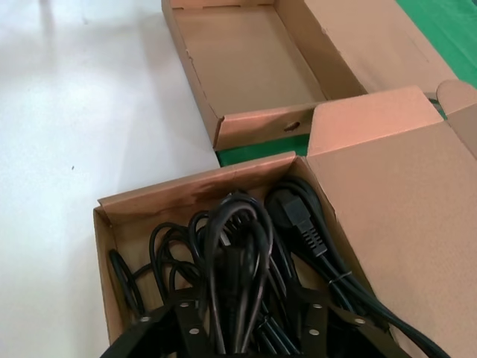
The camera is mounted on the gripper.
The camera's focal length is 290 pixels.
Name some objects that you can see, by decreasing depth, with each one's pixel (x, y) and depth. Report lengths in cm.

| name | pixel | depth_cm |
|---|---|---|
| green cloth | [450, 26] | 52.1 |
| brown cardboard box | [257, 71] | 38.5 |
| brown cardboard box | [395, 182] | 27.2 |

